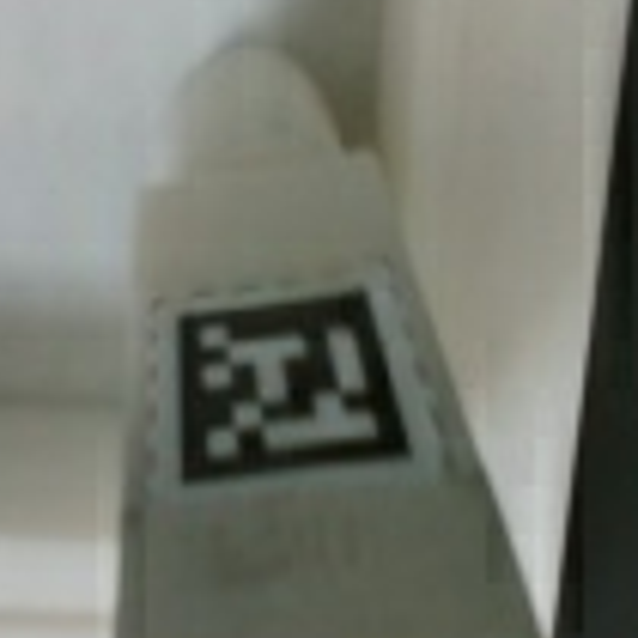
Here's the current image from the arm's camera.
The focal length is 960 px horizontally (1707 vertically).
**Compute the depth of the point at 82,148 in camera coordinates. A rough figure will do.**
Looks like 6 inches.

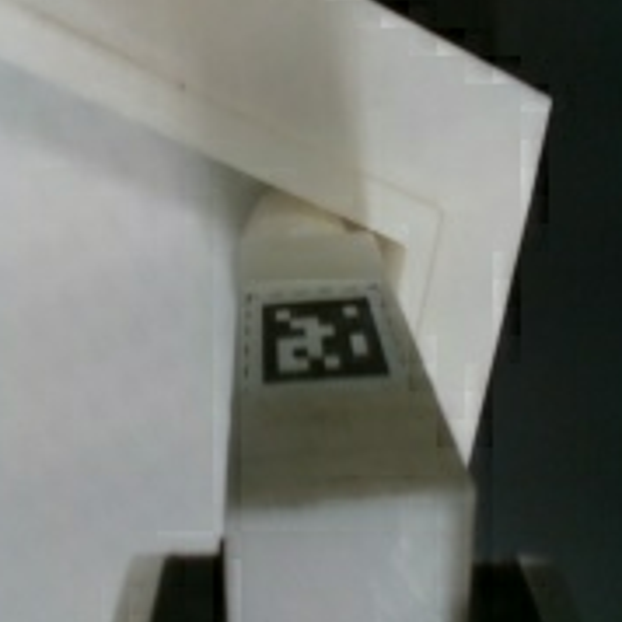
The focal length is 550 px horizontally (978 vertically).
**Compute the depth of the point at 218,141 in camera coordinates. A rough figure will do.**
Looks like 5 inches.

